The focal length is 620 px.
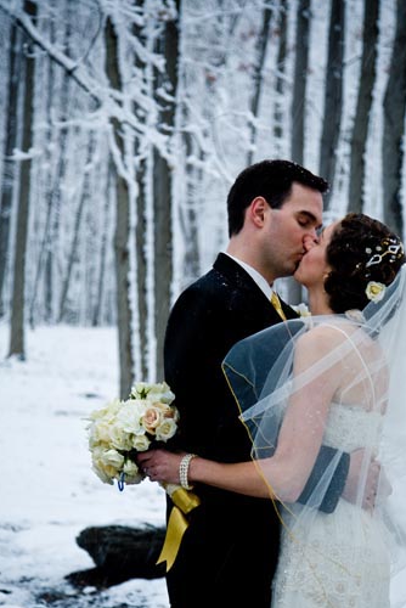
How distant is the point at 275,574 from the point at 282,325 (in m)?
0.91

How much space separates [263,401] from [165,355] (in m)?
0.54

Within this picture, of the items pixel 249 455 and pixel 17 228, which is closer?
pixel 249 455

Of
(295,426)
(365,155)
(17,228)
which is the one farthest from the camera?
(17,228)

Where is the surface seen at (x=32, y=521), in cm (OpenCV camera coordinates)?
(-152, 194, 555)

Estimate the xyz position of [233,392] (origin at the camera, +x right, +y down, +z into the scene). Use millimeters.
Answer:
(109, 311, 2173)

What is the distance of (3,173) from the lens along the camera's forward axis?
2097cm

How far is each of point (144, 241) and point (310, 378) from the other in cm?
616

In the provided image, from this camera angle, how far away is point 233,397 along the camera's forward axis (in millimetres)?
2265

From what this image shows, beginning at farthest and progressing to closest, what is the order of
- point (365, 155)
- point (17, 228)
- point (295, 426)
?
point (17, 228)
point (365, 155)
point (295, 426)

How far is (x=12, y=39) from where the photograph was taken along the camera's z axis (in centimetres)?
1636

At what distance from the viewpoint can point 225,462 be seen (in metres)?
2.24

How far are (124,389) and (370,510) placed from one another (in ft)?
19.6

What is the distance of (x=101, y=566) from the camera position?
4.71 metres

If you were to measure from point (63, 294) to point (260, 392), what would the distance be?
23.3 m

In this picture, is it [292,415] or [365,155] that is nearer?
[292,415]

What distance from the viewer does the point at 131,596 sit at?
440 cm

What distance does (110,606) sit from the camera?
13.9ft

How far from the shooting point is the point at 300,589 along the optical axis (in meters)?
2.15

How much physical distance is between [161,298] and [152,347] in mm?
829

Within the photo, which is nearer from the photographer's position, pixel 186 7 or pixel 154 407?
pixel 154 407

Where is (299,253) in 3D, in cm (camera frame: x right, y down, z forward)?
(40, -21, 253)

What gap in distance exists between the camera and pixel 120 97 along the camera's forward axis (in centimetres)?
712
